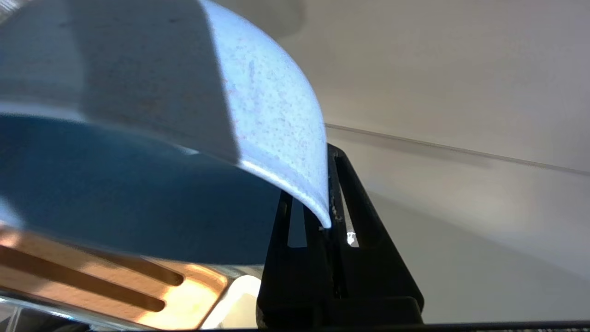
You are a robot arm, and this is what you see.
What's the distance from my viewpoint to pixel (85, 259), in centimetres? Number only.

16.9

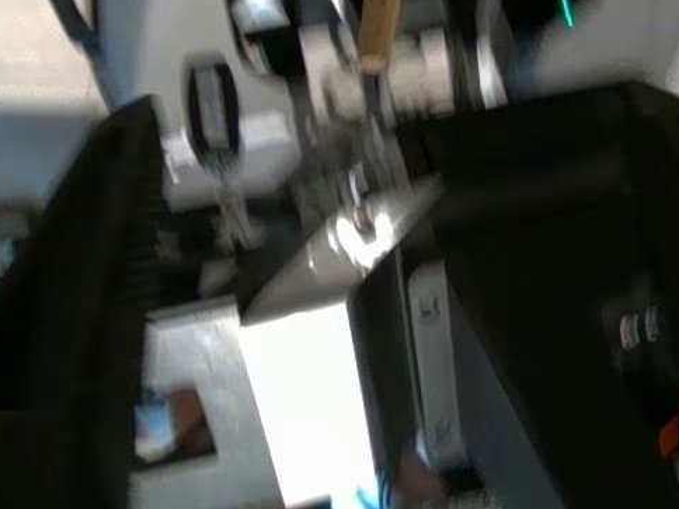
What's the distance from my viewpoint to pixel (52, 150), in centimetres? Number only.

108.0

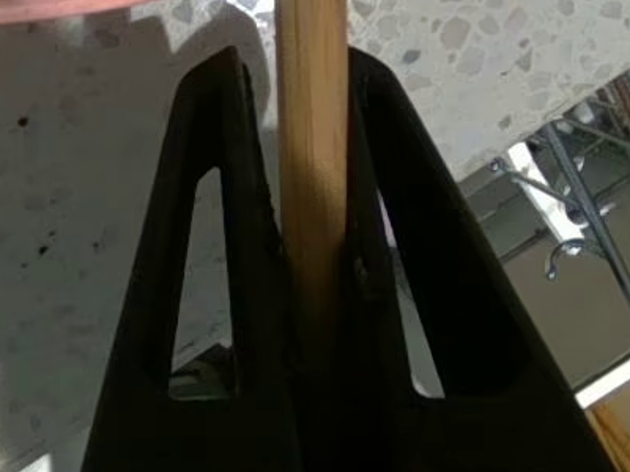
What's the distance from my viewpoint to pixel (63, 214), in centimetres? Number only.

14.7

